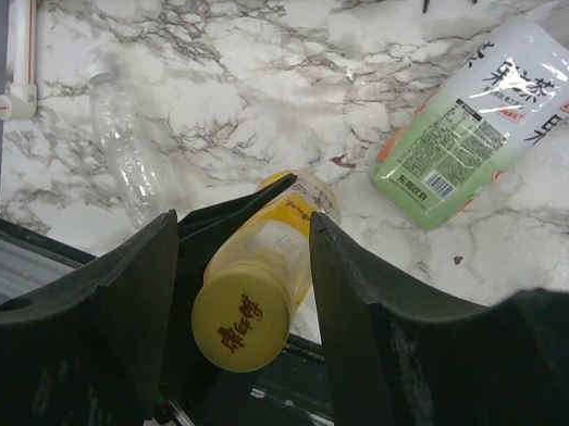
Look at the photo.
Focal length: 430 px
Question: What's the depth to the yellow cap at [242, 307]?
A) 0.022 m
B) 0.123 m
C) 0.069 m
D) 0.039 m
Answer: B

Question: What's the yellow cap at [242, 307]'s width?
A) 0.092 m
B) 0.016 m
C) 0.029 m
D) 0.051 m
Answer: C

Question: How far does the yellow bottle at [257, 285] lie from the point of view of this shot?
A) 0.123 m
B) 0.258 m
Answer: A

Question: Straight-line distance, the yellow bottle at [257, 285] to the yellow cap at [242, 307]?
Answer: 0.008 m

